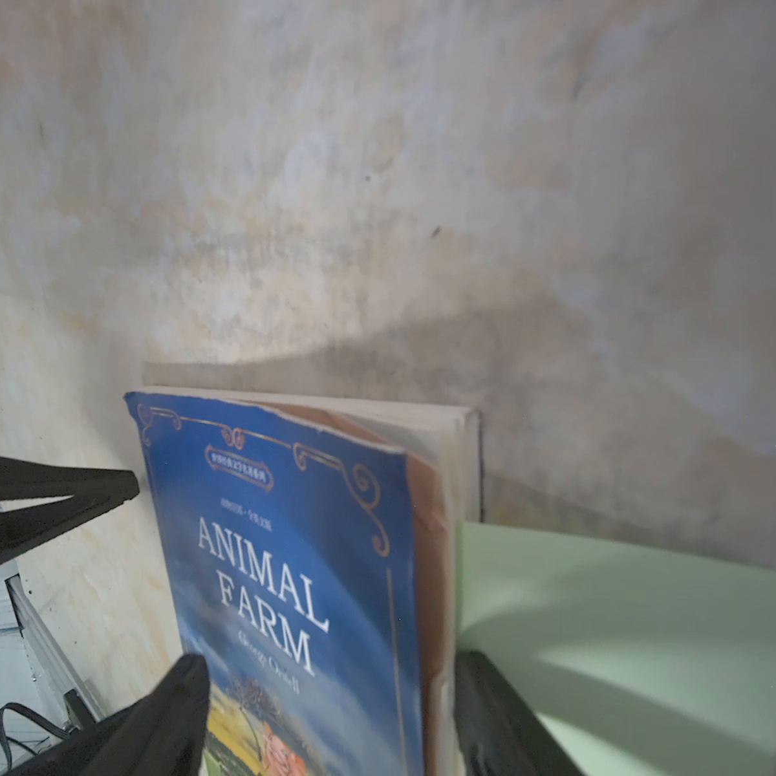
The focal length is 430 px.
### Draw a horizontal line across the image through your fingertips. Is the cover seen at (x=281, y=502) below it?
no

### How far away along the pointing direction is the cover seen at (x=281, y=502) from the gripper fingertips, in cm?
3.9

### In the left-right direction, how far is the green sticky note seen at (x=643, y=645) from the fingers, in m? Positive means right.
0.055

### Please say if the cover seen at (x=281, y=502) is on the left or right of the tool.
left

